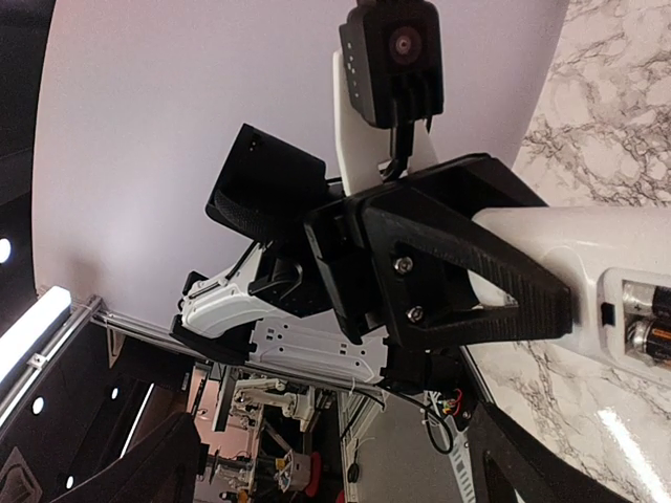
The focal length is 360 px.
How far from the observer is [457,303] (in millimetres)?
136

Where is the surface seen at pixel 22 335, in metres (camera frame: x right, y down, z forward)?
(-0.570, 0.163, 0.495)

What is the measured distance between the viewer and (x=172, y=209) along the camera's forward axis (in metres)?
0.651

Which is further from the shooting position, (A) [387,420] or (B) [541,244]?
(A) [387,420]

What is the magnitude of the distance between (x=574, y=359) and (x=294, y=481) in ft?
7.485

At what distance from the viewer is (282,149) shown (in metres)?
0.210

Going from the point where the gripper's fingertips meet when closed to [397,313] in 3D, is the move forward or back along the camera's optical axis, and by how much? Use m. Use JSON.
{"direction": "forward", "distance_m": 0.048}

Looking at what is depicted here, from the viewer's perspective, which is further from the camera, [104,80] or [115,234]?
[115,234]

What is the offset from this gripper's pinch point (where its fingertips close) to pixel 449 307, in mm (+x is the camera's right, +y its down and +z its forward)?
(46, -28, 43)

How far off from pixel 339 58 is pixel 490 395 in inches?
19.50

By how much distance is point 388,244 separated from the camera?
0.130 meters

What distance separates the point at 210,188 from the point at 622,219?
0.646 m

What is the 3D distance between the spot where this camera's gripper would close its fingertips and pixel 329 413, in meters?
1.342

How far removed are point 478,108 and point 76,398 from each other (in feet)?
14.373

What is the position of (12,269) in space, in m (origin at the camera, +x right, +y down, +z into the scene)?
(-2.448, 0.164, 2.062)

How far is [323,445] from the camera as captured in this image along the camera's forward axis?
238.3 centimetres

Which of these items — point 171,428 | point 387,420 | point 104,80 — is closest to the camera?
point 171,428

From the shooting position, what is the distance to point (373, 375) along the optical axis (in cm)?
50.3

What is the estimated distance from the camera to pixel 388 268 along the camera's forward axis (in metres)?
0.135

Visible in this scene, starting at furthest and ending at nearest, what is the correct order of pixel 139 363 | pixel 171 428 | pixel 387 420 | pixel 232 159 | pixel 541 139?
pixel 139 363 → pixel 387 420 → pixel 541 139 → pixel 232 159 → pixel 171 428

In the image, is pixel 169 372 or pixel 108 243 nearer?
pixel 108 243

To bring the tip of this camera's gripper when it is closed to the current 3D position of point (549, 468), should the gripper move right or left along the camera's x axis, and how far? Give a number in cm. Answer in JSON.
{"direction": "right", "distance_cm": 4.5}

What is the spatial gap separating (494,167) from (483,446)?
111 millimetres

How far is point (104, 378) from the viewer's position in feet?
11.974

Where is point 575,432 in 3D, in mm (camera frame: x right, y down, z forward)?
(268, 198, 292)

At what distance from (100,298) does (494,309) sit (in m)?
0.852

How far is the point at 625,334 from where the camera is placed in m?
0.064
